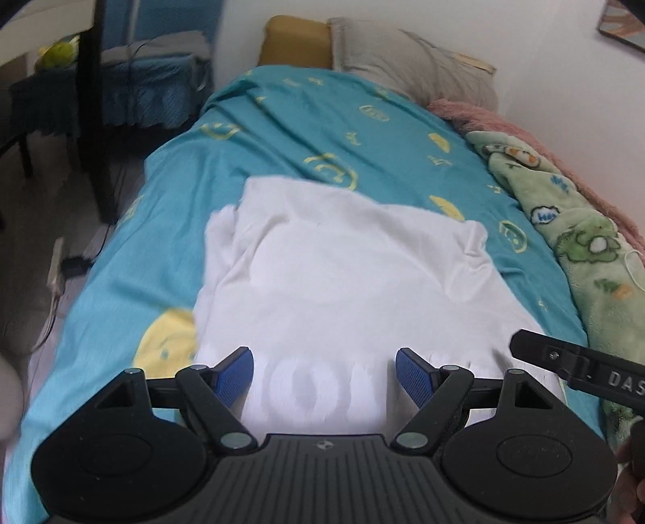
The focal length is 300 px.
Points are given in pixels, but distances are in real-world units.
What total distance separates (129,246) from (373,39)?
97.8 cm

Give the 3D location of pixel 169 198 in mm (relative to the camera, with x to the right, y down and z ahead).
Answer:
(-181, -96, 309)

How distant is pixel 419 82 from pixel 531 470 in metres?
1.082

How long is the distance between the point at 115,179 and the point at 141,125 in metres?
0.240

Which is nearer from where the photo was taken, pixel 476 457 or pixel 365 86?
pixel 476 457

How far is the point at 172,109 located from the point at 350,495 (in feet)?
3.382

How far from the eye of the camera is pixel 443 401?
76 millimetres

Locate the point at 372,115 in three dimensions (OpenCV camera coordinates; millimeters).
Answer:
(111, -399, 640)

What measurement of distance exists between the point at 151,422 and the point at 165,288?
206 mm

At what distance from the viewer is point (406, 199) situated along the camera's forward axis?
0.437 metres

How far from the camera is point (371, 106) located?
68.4 cm

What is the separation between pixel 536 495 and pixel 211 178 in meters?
0.399

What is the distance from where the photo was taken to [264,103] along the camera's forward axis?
1.655 feet

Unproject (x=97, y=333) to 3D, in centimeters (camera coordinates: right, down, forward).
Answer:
(-18.8, 4.3, 19.4)

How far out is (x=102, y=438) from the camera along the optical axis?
0.163 ft

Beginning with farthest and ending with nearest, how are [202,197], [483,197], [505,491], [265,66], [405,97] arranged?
[405,97], [265,66], [483,197], [202,197], [505,491]

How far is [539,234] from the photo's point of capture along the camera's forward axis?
534 millimetres

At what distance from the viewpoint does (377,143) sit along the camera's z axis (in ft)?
1.792

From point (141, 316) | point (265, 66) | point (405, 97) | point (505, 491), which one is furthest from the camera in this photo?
point (405, 97)

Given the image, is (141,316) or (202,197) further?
(202,197)

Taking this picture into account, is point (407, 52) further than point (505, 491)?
Yes

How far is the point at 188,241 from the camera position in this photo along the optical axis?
0.280 metres

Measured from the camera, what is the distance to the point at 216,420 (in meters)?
0.067
